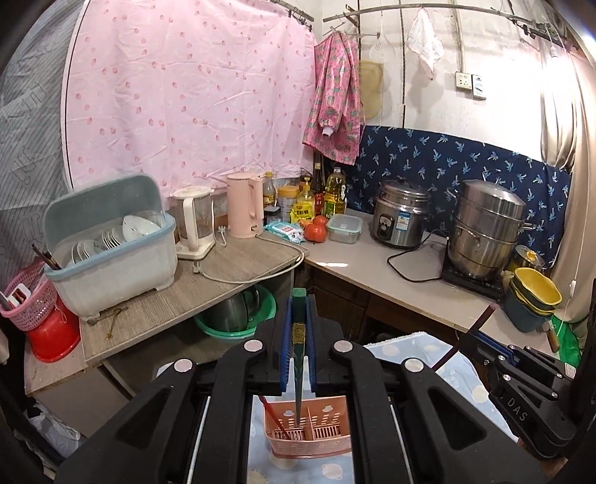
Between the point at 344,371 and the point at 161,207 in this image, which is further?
the point at 161,207

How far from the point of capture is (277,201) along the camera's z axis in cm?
110.2

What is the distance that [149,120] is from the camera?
559 mm

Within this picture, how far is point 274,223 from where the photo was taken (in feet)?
3.367

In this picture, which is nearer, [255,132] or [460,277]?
[460,277]

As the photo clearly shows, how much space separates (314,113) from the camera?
1.008m

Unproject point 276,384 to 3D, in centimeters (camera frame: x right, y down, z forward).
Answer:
(-0.7, 4.7, 6.4)

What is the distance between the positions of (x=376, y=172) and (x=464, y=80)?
0.755 meters

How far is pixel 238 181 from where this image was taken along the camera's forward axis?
2.668 feet

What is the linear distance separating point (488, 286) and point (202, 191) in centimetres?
107.7

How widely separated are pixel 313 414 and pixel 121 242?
662 mm

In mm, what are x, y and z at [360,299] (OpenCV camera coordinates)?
(253, 234, 890)

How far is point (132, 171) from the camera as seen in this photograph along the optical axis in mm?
581

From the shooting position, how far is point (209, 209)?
0.767m

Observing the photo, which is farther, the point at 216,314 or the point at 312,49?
the point at 312,49

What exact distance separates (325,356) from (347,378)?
0.012 m

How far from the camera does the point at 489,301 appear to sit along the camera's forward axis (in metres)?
0.599
